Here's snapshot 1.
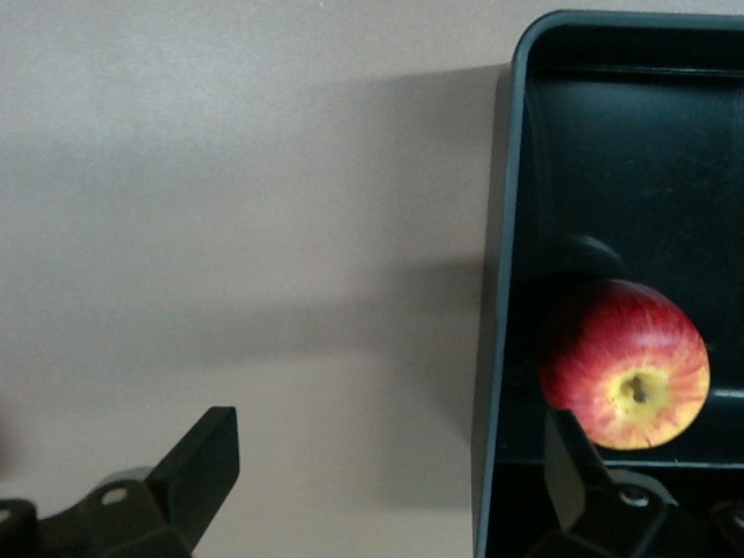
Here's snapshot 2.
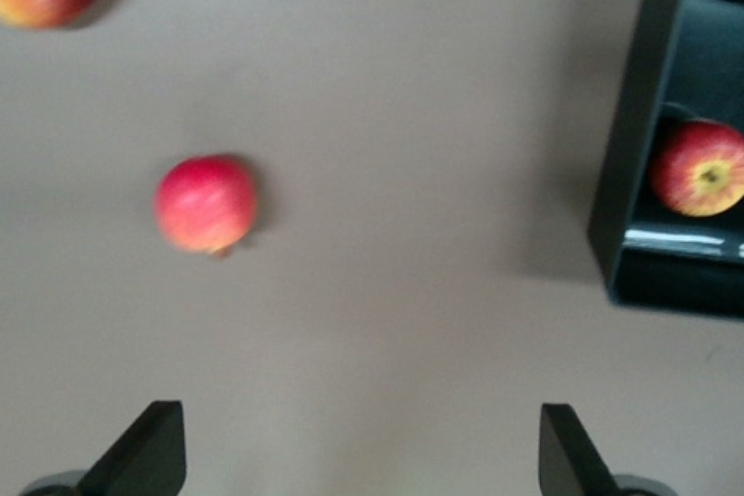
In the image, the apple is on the right.
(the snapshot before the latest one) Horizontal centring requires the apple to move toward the left.
